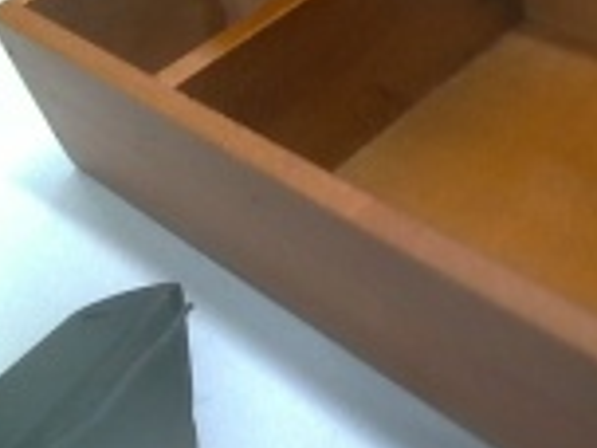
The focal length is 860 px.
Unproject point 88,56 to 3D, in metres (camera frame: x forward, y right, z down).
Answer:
(0.199, -0.044, -0.036)

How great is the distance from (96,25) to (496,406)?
0.15 metres

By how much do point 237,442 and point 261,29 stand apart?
8.9cm

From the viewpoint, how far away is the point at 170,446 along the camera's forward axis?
0.09 m

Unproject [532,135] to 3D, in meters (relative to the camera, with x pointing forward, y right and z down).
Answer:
(0.220, 0.062, -0.024)

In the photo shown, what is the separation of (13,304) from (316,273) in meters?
0.09

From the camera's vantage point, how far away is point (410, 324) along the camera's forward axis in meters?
0.15

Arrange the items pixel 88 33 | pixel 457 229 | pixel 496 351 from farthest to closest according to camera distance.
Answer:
pixel 88 33
pixel 457 229
pixel 496 351

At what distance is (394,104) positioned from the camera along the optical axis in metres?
0.23

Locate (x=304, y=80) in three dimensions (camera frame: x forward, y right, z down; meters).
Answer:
(0.208, 0.002, -0.034)

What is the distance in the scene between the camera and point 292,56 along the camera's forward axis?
0.663 feet

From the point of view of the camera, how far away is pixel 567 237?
193mm

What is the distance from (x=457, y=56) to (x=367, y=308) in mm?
108

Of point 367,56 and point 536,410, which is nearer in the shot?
point 536,410

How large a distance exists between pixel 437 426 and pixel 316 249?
0.144ft

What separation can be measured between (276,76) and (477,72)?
71mm

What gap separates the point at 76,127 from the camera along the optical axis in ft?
0.76

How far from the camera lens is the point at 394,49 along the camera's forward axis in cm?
22.6

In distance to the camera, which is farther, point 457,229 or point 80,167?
point 80,167

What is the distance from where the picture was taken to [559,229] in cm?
19.5

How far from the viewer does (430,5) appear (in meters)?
0.23

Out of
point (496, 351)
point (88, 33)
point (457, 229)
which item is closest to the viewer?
point (496, 351)
